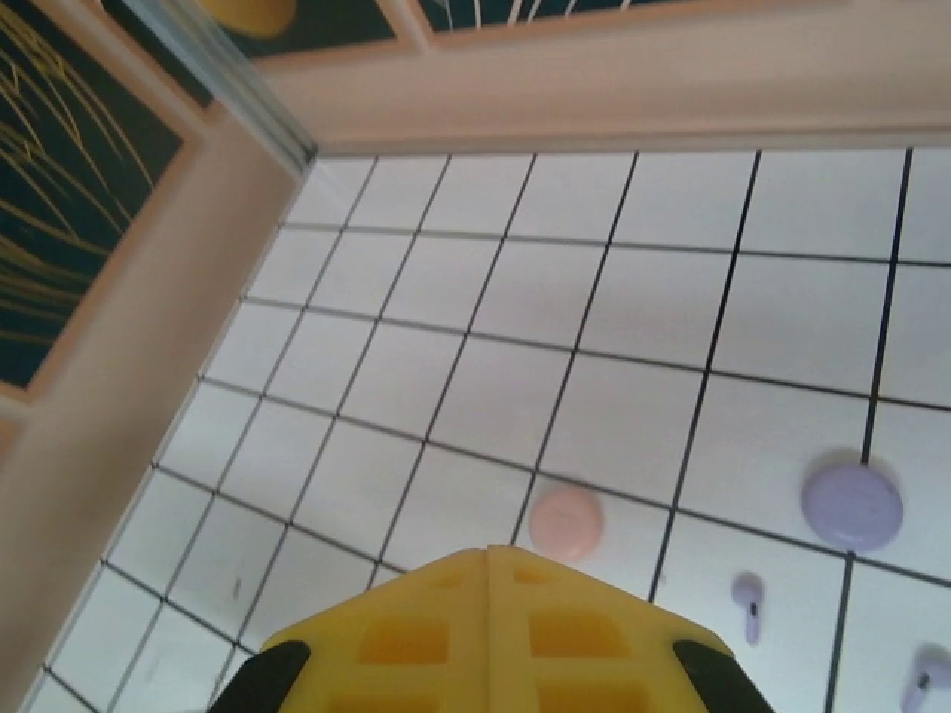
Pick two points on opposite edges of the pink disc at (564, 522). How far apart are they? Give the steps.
Physical span ≈ 5.2 cm
Edge pixels: (527, 515), (604, 530)
Span in the image = √((604 − 527)² + (530 − 515)²) = 78 px
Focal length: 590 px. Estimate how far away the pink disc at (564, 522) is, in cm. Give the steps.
Depth = focal length × physical span ÷ span in the image = 590 × 5.2 ÷ 78 = 39.3 cm
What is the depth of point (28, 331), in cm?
55.2
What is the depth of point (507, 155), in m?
0.587
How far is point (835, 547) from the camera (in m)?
0.338
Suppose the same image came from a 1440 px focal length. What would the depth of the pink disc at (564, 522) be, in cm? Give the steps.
Depth = focal length × physical span ÷ span in the image = 1440 × 5.2 ÷ 78 = 96.0 cm
